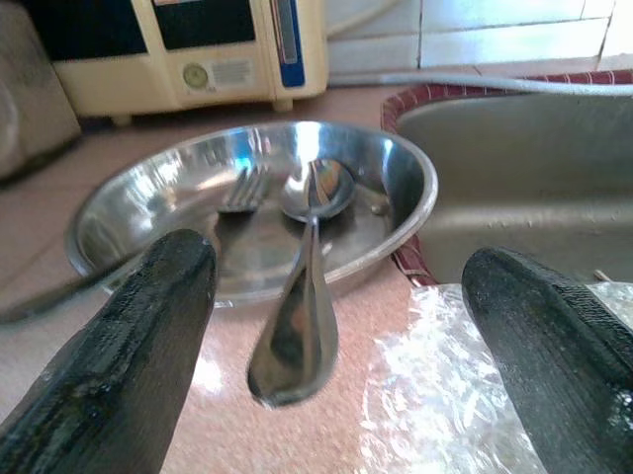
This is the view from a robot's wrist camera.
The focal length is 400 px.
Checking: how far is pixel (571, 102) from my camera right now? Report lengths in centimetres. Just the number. 37.2
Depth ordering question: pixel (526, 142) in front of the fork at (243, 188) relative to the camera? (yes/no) No
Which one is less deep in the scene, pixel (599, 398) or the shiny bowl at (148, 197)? pixel (599, 398)
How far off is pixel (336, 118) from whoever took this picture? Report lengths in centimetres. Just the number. 33.8
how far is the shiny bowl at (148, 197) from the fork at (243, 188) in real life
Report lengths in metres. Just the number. 0.052
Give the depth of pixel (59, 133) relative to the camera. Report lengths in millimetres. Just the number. 318
